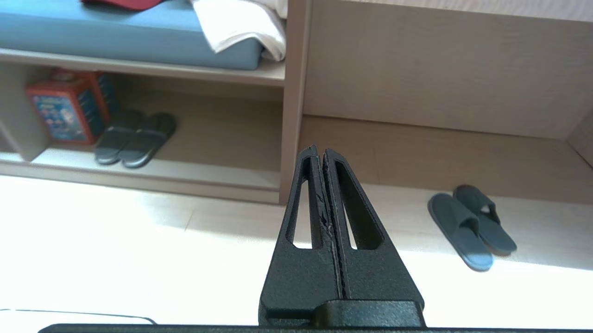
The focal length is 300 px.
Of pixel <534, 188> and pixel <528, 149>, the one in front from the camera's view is pixel <534, 188>.
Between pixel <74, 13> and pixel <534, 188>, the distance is 1.48 m.
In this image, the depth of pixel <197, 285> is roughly 0.75 m.
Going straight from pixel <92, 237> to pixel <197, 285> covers 0.35 m.
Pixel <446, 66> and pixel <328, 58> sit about 0.45 m from each other.
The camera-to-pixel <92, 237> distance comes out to 0.83 m.
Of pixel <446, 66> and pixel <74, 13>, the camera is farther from pixel <446, 66>.
